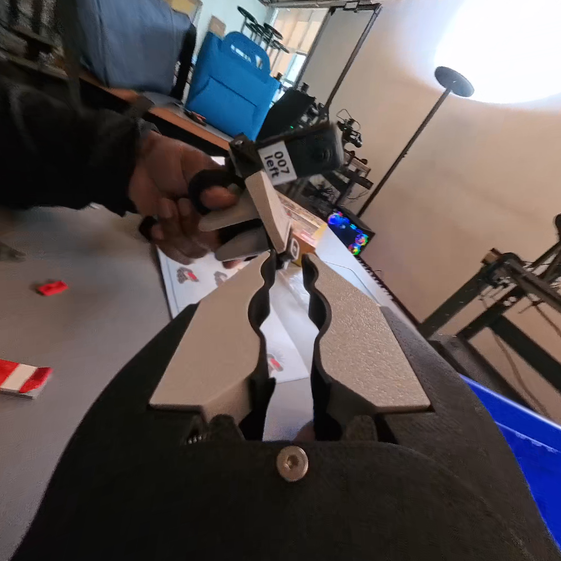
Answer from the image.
- Relative to the camera, is the point at (513, 31) nearer than the point at (26, 255)? Reply YES or NO.
- NO
- The point at (224, 155) is how far from the camera? In cm, please.
- I'd say 110.9 centimetres.
- Which is the far one, the point at (326, 139) or the point at (327, 24)?
- The point at (327, 24) sits farther back.
